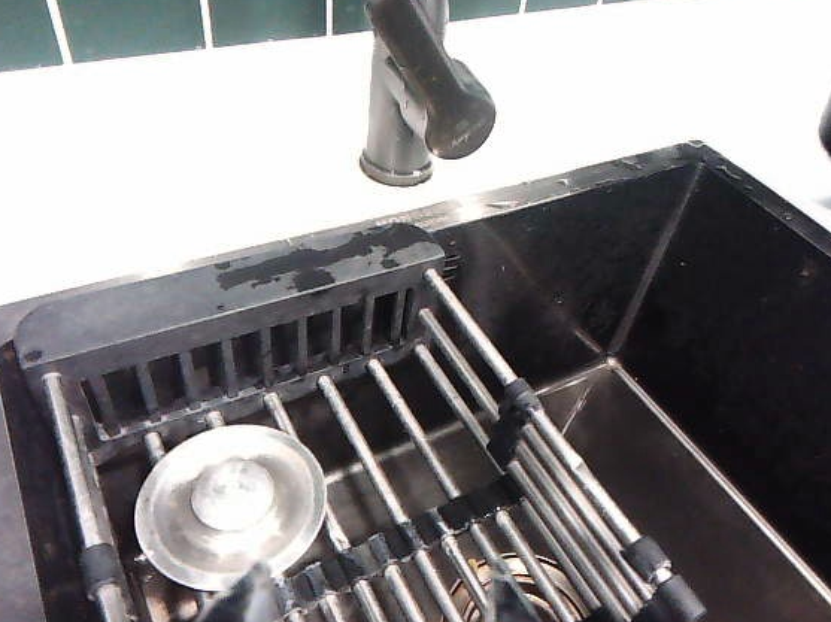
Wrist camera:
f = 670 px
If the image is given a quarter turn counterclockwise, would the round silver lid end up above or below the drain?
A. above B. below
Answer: B
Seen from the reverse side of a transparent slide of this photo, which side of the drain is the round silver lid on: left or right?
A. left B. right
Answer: B
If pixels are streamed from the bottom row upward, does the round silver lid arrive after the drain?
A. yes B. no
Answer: A
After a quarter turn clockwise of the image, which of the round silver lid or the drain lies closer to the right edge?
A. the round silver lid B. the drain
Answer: A
